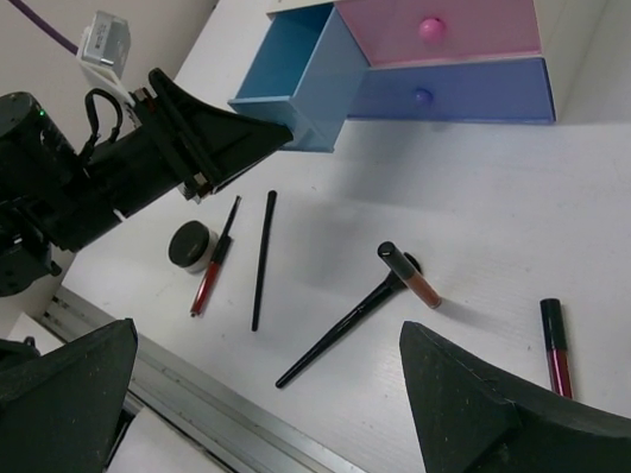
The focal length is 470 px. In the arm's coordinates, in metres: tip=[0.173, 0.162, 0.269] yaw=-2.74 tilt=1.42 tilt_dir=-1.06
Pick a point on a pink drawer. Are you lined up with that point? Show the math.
Pink drawer: pixel (401, 26)
Spot straight below the gripper: (484, 444)
Error right in the image ≈ 0.028 m (as if seen from straight overhead; perspective puts the point's pixel left of the landing spot)
Error up in the image ≈ 0.299 m
Image right, in the arm's axes = (cos(yaw), sin(yaw)) = (cos(-2.74), sin(-2.74)) = (-0.920, -0.391)
Image up, in the arm's axes = (-sin(yaw), cos(yaw)) = (0.391, -0.920)
Move = error right * image right + error up * image up = 0.028 * (-0.920, -0.391) + 0.299 * (0.391, -0.920) = (0.091, -0.286) m
Goal = tip + move = (0.173, 0.162) + (0.091, -0.286) = (0.264, -0.124) m
Length of the move = sqrt(0.091^2 + (-0.286)^2) = 0.300 m
Lined up (within 0.02 m)? 0.300 >= 0.02, so no
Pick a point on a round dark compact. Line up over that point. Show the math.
Round dark compact: pixel (193, 245)
Spot straight below the gripper: (484, 444)
Error right in the image ≈ -0.286 m
Error up in the image ≈ 0.252 m
Image right, in the arm's axes = (cos(yaw), sin(yaw)) = (cos(-2.74), sin(-2.74)) = (-0.920, -0.391)
Image up, in the arm's axes = (-sin(yaw), cos(yaw)) = (0.391, -0.920)
Move = error right * image right + error up * image up = -0.286 * (-0.920, -0.391) + 0.252 * (0.391, -0.920) = (0.362, -0.120) m
Goal = tip + move = (0.173, 0.162) + (0.362, -0.120) = (0.535, 0.042) m
Length of the move = sqrt(0.362^2 + (-0.120)^2) = 0.381 m
Lined up to begin with (within 0.02 m)? 0.381 >= 0.02, so no
